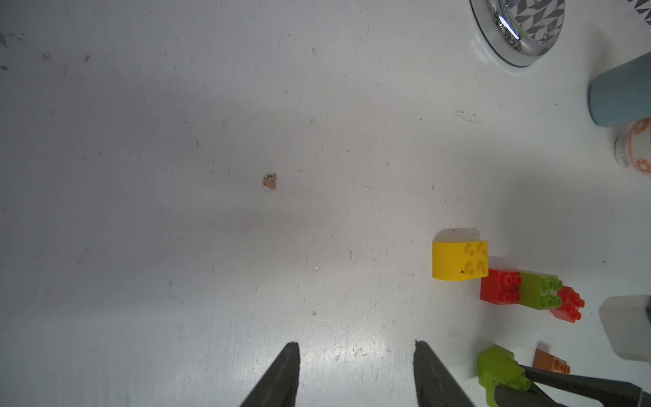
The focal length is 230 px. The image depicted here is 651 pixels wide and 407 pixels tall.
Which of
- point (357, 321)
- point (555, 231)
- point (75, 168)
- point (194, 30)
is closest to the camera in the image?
point (75, 168)

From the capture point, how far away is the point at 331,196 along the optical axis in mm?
175

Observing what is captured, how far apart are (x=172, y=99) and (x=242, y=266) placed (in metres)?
0.104

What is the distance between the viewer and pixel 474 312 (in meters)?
0.239

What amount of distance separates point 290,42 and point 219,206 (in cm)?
12.1

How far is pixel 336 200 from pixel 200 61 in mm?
121

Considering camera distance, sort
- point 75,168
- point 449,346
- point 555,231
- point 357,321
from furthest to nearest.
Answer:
point 555,231, point 449,346, point 357,321, point 75,168

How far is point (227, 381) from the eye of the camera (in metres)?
0.146

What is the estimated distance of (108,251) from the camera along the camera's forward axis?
12.3cm

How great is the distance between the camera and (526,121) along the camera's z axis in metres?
0.277

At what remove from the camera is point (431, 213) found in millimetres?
215

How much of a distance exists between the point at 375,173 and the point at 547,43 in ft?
0.866

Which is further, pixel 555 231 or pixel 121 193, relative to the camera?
pixel 555 231

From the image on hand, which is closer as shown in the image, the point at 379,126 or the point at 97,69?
the point at 97,69

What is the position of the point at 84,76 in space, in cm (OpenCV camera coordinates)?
(-13.6, -6.9, 12.0)

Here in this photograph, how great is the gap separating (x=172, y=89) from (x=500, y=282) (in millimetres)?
303

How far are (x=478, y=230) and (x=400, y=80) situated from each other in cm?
16.1

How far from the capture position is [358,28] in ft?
0.613

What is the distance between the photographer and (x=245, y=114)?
15.1cm

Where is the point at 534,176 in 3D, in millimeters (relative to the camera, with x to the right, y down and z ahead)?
(236, -48, 282)

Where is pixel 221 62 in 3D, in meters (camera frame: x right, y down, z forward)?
(-0.078, -0.093, 0.146)

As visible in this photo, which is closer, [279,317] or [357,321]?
[279,317]

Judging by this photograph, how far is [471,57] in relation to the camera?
241 mm
